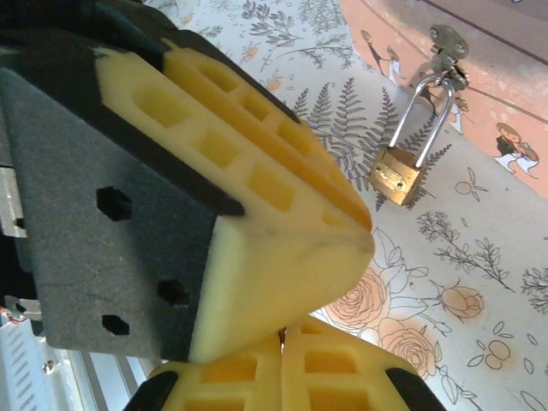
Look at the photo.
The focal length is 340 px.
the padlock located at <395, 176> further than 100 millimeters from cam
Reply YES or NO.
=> YES
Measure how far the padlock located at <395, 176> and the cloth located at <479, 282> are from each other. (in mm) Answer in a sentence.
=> The distance separating the padlock located at <395, 176> and the cloth located at <479, 282> is roughly 71 millimeters.
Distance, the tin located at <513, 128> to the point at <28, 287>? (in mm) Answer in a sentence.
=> A straight line from the tin located at <513, 128> to the point at <28, 287> would be 193 millimeters long.
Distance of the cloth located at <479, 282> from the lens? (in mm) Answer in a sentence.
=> Measured from the camera, the cloth located at <479, 282> is 173 millimeters away.
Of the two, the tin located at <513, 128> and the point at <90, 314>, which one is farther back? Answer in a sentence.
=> Of the tin located at <513, 128> and the point at <90, 314>, the camera is farther from the tin located at <513, 128>.
